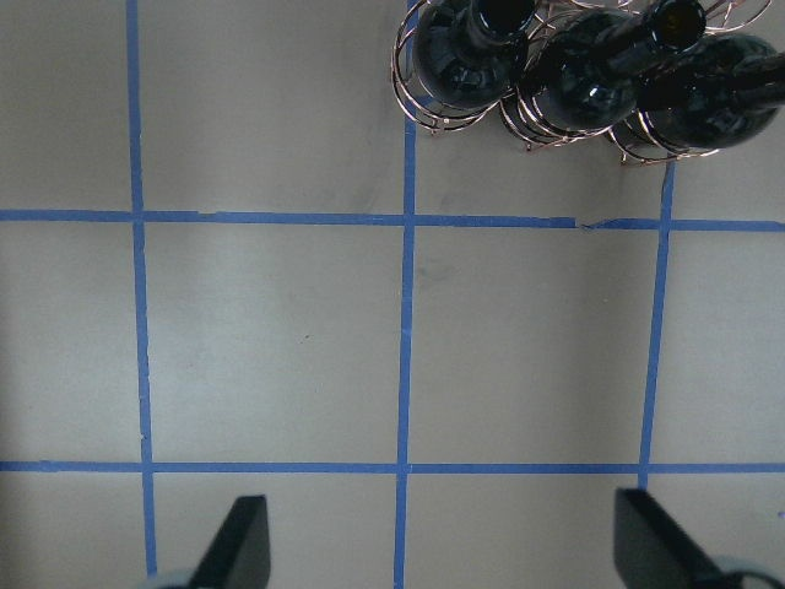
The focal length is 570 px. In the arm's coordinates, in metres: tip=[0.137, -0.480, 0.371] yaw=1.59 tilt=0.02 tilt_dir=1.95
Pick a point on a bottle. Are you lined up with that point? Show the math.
Bottle: pixel (470, 49)
Spot straight below the gripper: (401, 322)
Offset right in the image ≈ 0.037 m
Offset up in the image ≈ 0.182 m
Image right, in the arm's axes = (cos(yaw), sin(yaw)) = (cos(1.59), sin(1.59)) = (-0.019, 1.000)
Image up, in the arm's axes = (-sin(yaw), cos(yaw)) = (-1.000, -0.019)
Move = offset right × image right + offset up × image up = 0.037 × (-0.019, 1.000) + 0.182 × (-1.000, -0.019) = (-0.183, 0.034) m
Goal = tip + move = (0.137, -0.480) + (-0.183, 0.034) = (-0.046, -0.446) m
Length of the move = √((-0.183)² + 0.034²) = 0.186 m
Lined up (within 0.02 m)? 0.186 ≥ 0.02, so no
